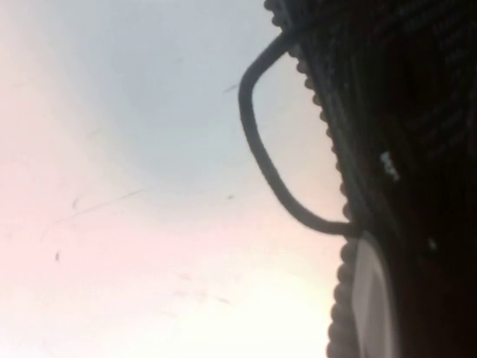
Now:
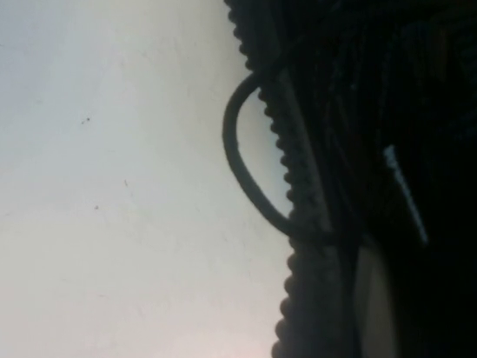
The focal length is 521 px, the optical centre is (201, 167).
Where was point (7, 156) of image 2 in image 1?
[134, 126]
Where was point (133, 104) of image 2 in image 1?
[290, 71]
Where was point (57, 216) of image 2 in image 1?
[186, 203]
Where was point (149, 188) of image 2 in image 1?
[297, 179]
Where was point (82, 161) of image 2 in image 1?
[221, 138]
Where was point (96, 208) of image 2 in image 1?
[232, 197]
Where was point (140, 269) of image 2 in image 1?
[276, 277]
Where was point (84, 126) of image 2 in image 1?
[228, 95]
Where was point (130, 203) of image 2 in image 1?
[273, 196]
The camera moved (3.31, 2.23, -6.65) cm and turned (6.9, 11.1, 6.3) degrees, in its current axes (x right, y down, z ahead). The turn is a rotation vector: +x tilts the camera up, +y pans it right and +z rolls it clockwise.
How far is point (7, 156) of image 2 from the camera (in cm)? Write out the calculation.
Same point in image 1: (134, 126)
Lens distortion: small
Corrected for the turn = (134, 126) rotated by (-6.9, -11.1, -6.3) degrees = (27, 202)
Shift in y = 202 - 156 = 46 px
Pixels from centre = 202 - 167 = 35 px
Depth = (focal length × move down - pixels from centre × move ahead) / shift = (521 × 2.23 - 35 × (-6.65)) / 46 = (1161.83 - (-232.75)) / 46 = 1394.58 / 46 = 30.3 cm
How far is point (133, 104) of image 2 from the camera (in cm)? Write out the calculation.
Same point in image 1: (290, 71)
Lens distortion: small
Corrected for the turn = (290, 71) rotated by (-6.9, -11.1, -6.3) degrees = (180, 132)
Shift in x = 180 - 133 = 47 px
Pixels from centre = 180 - 201 = -21 px
Depth = (focal length × move right - pixels from centre × move ahead) / shift = (521 × 3.31 - (-21) × (-6.65)) / 47 = (1724.51 - 139.65) / 47 = 1584.86 / 47 = 33.7 cm
